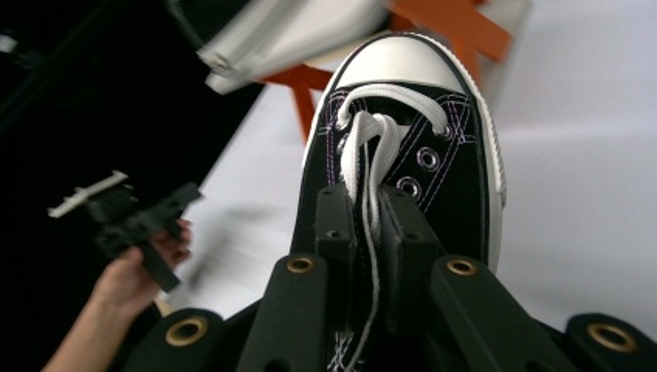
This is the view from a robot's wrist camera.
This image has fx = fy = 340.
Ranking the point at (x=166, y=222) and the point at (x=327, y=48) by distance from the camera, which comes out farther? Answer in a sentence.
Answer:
From the camera's viewpoint, the farther of the point at (x=166, y=222) and the point at (x=327, y=48) is the point at (x=166, y=222).
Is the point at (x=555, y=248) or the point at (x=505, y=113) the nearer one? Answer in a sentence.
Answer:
Of the point at (x=555, y=248) and the point at (x=505, y=113), the lower depth value goes to the point at (x=555, y=248).
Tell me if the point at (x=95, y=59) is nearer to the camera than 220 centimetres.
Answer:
yes
